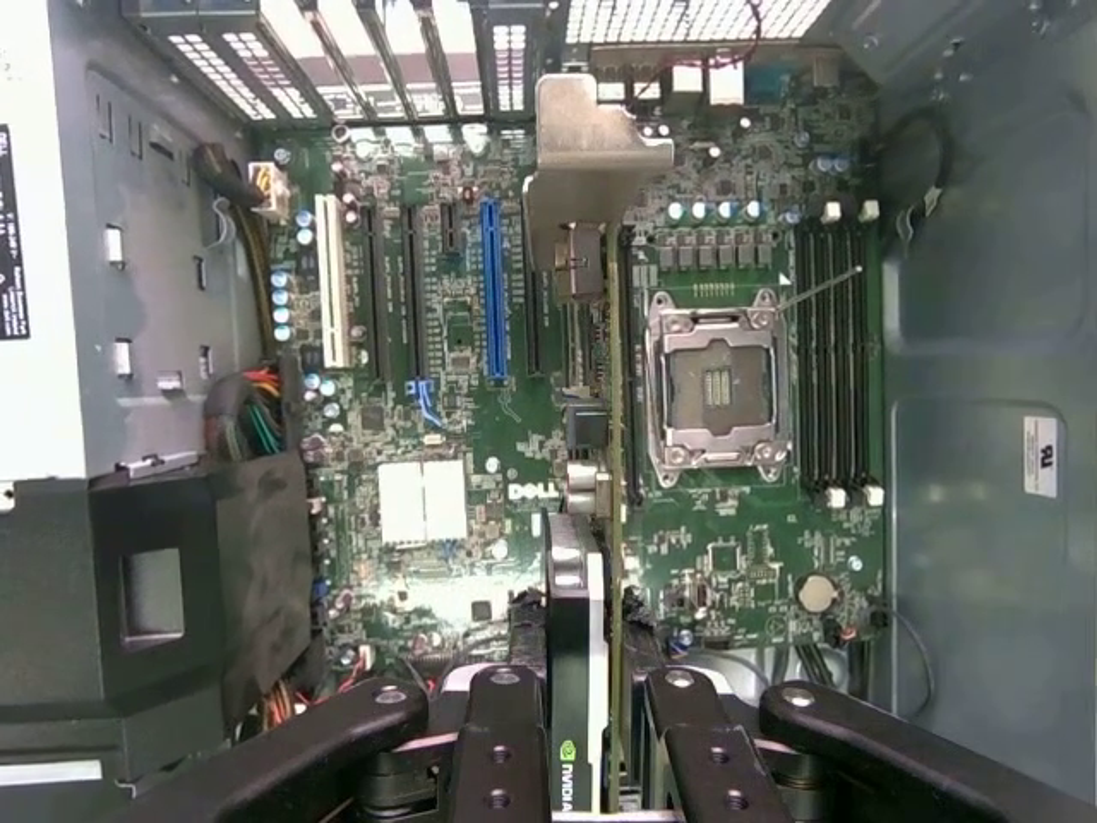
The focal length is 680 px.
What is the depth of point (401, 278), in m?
0.354
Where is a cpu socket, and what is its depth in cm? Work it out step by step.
Position in the image: (717, 360)
Edges: (713, 308), (721, 467)
Size in pixels = √((721 − 713)² + (467 − 308)²) = 159 px
Real size ≈ 8.5 cm
Distance = focal length × real size / size in pixels = 680 × 8.5 / 159 = 36.4 cm
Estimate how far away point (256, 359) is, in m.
0.342
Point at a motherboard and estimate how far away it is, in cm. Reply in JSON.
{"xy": [451, 420], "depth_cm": 35.8}
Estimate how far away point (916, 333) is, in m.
0.339
